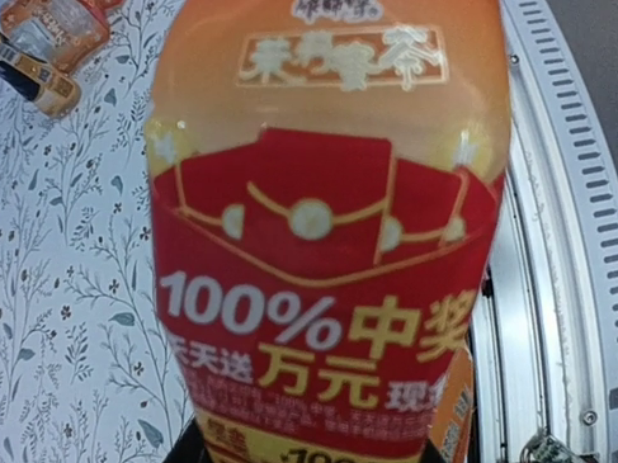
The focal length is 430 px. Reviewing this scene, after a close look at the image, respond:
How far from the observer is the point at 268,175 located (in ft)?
0.158

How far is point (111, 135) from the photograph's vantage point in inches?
18.05

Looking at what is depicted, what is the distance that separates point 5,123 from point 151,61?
0.338m

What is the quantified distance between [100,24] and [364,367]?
0.610 meters

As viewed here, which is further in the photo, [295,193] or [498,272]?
[498,272]

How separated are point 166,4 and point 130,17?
0.069m

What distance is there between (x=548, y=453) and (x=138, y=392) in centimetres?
33.1

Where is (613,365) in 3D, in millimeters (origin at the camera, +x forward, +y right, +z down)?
(231, 202, 93)

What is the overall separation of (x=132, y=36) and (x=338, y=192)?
1.890 ft

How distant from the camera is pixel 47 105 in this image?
0.473 m

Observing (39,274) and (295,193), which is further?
(39,274)

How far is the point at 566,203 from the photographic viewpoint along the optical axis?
270 mm

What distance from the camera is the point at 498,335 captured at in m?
0.267

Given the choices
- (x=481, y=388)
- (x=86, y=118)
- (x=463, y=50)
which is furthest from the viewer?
(x=86, y=118)

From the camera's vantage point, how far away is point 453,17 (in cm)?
4.4

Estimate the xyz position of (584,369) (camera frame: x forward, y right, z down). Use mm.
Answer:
(238, 181, 95)

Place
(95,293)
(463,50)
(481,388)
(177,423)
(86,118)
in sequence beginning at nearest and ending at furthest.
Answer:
(463,50) → (481,388) → (177,423) → (95,293) → (86,118)

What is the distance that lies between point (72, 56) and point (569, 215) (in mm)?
611

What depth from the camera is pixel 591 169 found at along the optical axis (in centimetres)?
26.8

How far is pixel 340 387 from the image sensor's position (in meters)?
0.053

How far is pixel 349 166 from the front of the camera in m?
0.045

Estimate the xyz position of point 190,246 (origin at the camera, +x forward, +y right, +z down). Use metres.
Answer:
(0.053, -0.015, 0.002)

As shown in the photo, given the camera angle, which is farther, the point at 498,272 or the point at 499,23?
the point at 498,272
